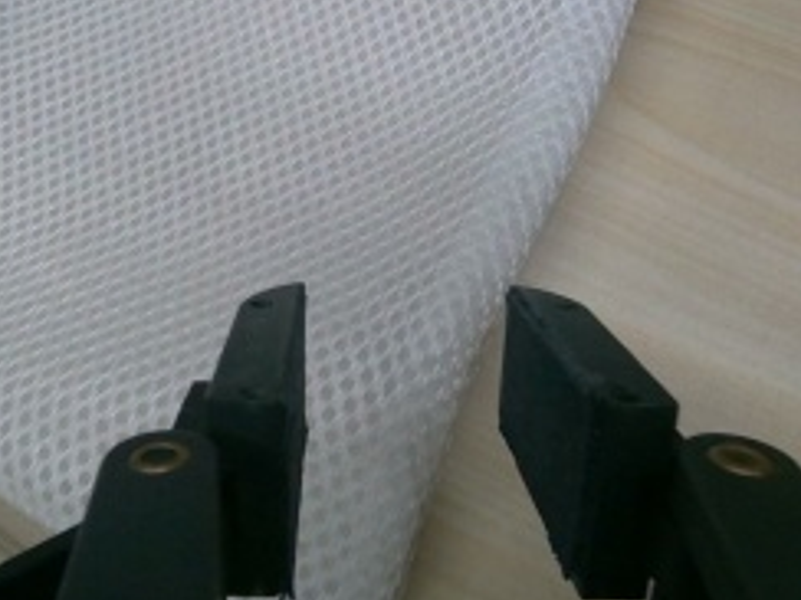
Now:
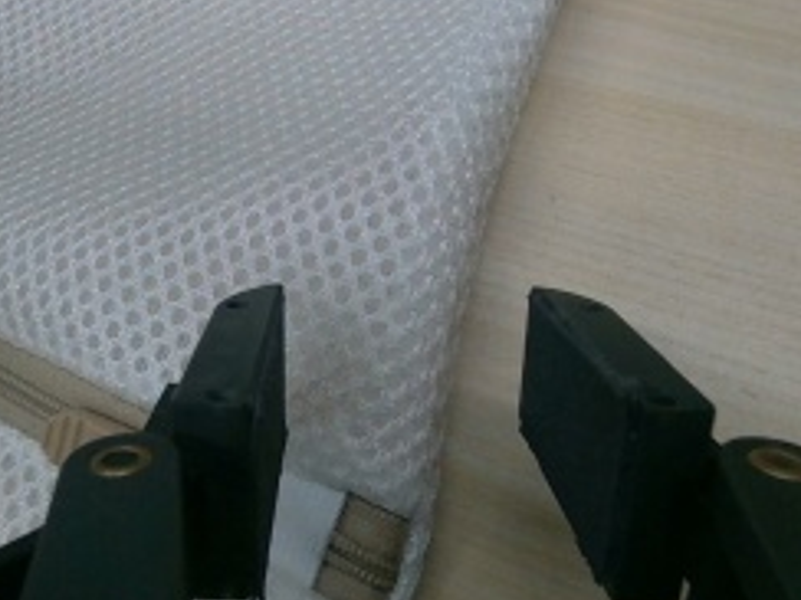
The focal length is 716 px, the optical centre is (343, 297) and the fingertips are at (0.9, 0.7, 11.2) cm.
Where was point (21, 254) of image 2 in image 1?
[24, 406]
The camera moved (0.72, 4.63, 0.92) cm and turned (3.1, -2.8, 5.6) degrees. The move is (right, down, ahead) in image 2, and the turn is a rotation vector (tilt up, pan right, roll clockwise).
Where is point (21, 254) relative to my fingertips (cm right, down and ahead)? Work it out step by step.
Same point in image 1: (24, 406)
Lens distortion: small
Corrected for the turn = (24, 406) rotated by (-3.1, 2.8, -5.6) degrees = (76, 472)
Disparity in y = 472 - 254 = 218 px
Pixels from centre = 472 - 297 = 175 px
Depth = (focal length · move down - pixels from centre · move ahead) / disparity = (716 · 4.63 - 175 · 0.92) / 218 = (3315.08 - 161) / 218 = 3154.08 / 218 = 14.5 cm
Right of the camera = (x - centre x) · depth / focal length = (21 - 343) · 14.5 / 716 = -6.5 cm
Down from the camera = (y - centre y) · depth / focal length = (254 - 297) · 14.5 / 716 = -0.9 cm
Offset = (right, down, depth) - fingertips = (-6.5, -0.9, 14.5) - (0.9, 0.7, 11.2) = (-7.4, -1.6, 3.3) cm
If I closed now, would that point be between the fingertips? no
